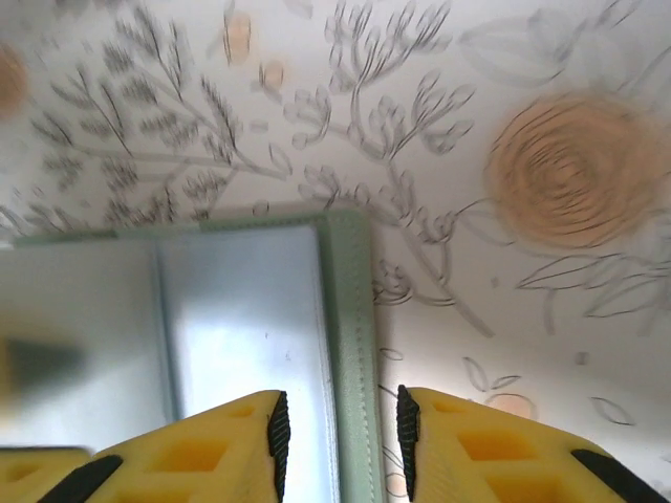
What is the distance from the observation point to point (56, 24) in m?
0.16

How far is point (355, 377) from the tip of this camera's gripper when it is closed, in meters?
0.03

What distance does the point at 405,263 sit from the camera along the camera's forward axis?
0.387 ft

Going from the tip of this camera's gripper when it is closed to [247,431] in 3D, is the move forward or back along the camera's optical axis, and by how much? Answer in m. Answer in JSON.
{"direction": "back", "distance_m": 0.024}

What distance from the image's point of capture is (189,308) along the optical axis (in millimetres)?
139

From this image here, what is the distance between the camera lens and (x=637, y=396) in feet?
0.33

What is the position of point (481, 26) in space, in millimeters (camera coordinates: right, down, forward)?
(37, -58, 105)

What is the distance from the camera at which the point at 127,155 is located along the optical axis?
153 millimetres

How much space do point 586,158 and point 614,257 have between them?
0.03 m

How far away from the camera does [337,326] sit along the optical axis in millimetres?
124

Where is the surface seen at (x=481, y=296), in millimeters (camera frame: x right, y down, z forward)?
(39, 12, 111)

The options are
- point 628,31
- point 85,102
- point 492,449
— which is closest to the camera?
point 492,449

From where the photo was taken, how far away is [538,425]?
0.07 metres

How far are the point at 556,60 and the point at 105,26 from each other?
0.505 feet

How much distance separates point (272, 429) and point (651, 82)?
0.11 metres

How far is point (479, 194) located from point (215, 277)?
0.09 meters

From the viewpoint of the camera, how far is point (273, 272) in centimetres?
12.7

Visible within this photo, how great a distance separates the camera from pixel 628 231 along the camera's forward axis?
97mm

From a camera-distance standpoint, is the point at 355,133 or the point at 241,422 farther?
the point at 355,133

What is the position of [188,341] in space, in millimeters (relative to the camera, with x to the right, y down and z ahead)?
(-52, 31, 140)

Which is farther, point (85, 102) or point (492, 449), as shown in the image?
point (85, 102)

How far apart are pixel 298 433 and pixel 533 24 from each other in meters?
0.13

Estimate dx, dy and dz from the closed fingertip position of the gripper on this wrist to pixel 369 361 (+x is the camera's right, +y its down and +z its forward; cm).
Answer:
(0.8, -0.3, 2.8)

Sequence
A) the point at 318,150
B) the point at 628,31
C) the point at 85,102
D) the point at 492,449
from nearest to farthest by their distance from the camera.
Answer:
the point at 492,449
the point at 628,31
the point at 318,150
the point at 85,102

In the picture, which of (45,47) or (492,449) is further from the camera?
(45,47)

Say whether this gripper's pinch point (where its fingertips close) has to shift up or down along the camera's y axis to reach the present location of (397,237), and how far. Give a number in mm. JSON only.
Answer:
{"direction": "up", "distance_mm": 40}

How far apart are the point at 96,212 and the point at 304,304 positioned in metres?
0.10
